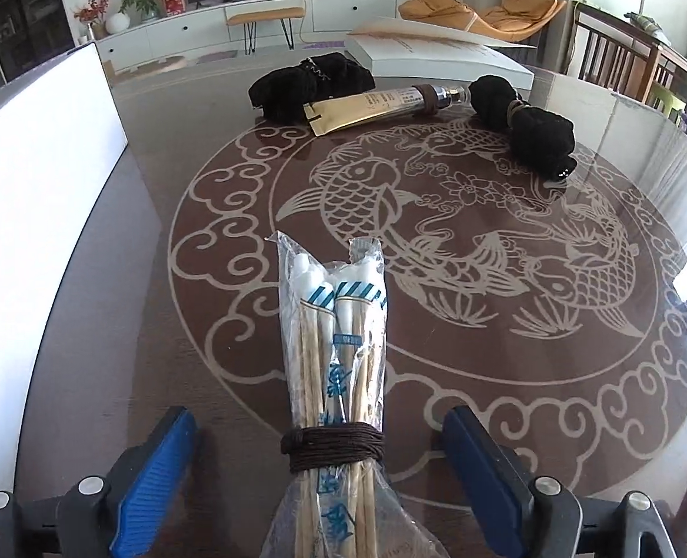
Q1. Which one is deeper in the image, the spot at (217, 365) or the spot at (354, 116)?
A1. the spot at (354, 116)

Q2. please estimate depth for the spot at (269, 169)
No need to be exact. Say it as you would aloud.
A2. twenty-two centimetres

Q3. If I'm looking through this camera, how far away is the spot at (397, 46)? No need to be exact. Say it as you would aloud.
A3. thirty-six centimetres

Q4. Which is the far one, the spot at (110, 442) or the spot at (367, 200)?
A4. the spot at (367, 200)

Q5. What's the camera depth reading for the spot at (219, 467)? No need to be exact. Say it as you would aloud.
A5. eleven centimetres

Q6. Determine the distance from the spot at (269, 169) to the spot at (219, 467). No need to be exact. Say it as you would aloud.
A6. eighteen centimetres

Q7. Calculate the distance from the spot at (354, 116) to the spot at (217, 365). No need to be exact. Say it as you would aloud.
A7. twenty centimetres

